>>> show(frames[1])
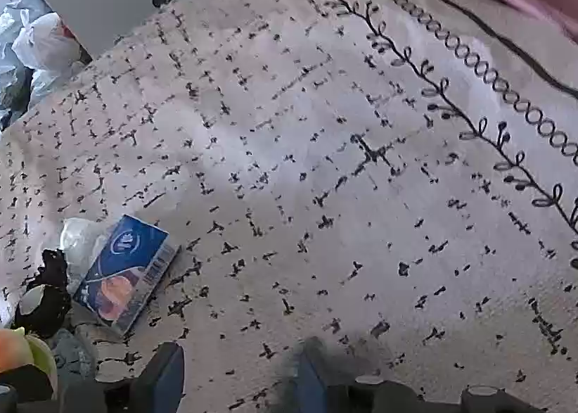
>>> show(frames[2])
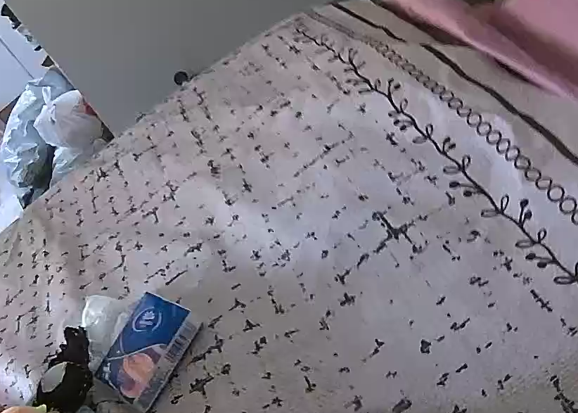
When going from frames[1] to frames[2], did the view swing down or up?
up
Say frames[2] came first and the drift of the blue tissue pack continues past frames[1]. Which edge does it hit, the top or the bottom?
the top
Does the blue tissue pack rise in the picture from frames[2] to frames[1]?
yes
